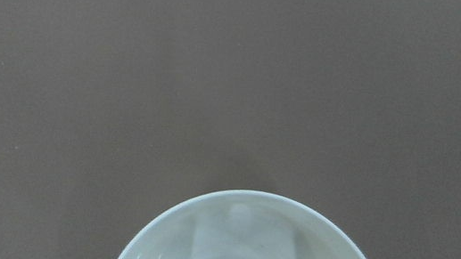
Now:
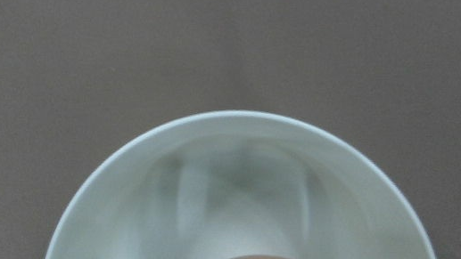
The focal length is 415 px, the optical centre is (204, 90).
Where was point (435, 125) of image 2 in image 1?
[399, 194]
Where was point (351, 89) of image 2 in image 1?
[333, 165]
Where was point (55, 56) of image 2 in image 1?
[98, 134]
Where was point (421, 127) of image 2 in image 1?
[388, 196]
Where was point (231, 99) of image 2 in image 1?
[238, 171]
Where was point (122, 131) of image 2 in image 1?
[150, 196]
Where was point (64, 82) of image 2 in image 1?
[105, 155]
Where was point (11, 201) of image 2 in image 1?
[59, 252]
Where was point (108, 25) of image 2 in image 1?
[141, 110]
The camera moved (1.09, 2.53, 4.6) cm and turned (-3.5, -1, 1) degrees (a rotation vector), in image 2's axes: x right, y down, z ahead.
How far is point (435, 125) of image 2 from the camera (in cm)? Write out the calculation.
In image 1: (399, 194)
Lens distortion: small
Corrected for the turn = (399, 194) rotated by (3.5, 1, -1) degrees = (407, 165)
Shift in y = 165 − 125 = 40 px
Pixels from centre = 165 − 90 = 75 px
Depth = (focal length × move down − pixels from centre × move ahead) / shift = (415 × 2.53 − 75 × 4.6) / 40 = (1049.95 − 345) / 40 = 704.95 / 40 = 17.6 cm
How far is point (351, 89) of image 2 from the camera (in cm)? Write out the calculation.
In image 1: (333, 165)
Lens distortion: small
Corrected for the turn = (333, 165) rotated by (3.5, 1, -1) degrees = (341, 137)
Shift in y = 137 − 89 = 48 px
Pixels from centre = 137 − 90 = 47 px
Depth = (focal length × move down − pixels from centre × move ahead) / shift = (415 × 2.53 − 47 × 4.6) / 48 = (1049.95 − 216.2) / 48 = 833.75 / 48 = 17.4 cm
